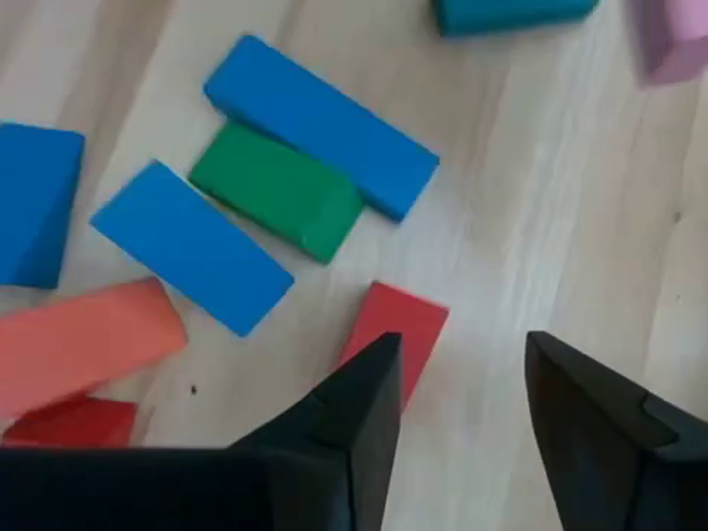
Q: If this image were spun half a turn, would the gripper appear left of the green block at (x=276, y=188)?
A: Yes
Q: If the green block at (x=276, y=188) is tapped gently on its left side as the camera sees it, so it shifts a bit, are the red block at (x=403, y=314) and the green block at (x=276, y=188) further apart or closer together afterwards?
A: Closer together
